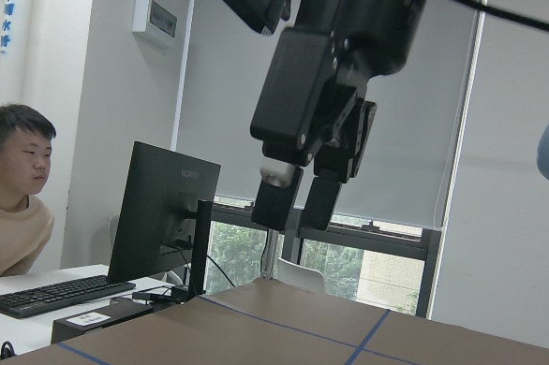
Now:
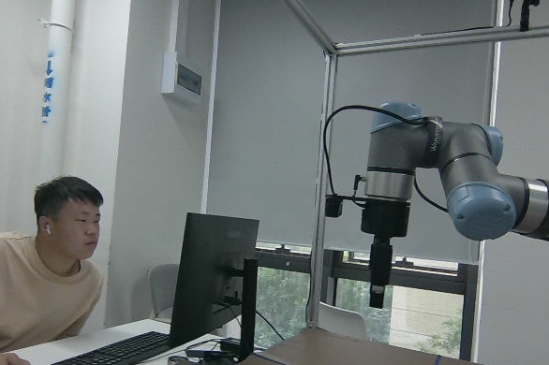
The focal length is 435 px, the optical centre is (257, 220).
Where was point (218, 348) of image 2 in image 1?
[168, 294]
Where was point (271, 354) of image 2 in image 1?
[217, 298]
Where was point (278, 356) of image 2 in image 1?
[224, 300]
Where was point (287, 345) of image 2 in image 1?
[235, 291]
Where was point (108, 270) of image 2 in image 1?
[65, 215]
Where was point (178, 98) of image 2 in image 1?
[150, 39]
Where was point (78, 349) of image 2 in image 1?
[18, 286]
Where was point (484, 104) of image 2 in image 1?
[464, 68]
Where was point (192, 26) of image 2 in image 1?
out of view
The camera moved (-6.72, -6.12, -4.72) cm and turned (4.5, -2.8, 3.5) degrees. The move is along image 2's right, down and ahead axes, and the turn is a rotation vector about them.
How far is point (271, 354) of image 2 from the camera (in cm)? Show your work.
In image 1: (217, 298)
Lens distortion: small
Without the rotation = (217, 298) rotated by (-4.5, 2.8, -3.5) degrees = (244, 335)
Parallax in x = 244 − 271 = -27 px
Pixels from centre = 244 − 257 = -13 px
Depth = (focal length × move right − pixels from centre × move ahead) / parallax = (435 × (-6.72) − (-13) × (-4.72)) / (-27) = (-2923.2 − 61.36) / (-27) = -2984.56 / (-27) = 110.5 cm
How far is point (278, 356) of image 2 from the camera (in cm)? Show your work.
In image 1: (224, 300)
Lens distortion: small
Without the rotation = (224, 300) rotated by (-4.5, 2.8, -3.5) degrees = (251, 337)
Parallax in x = 251 − 278 = -27 px
Pixels from centre = 251 − 257 = -6 px
Depth = (focal length × move right − pixels from centre × move ahead) / parallax = (435 × (-6.72) − (-6) × (-4.72)) / (-27) = (-2923.2 − 28.32) / (-27) = -2951.52 / (-27) = 109.3 cm
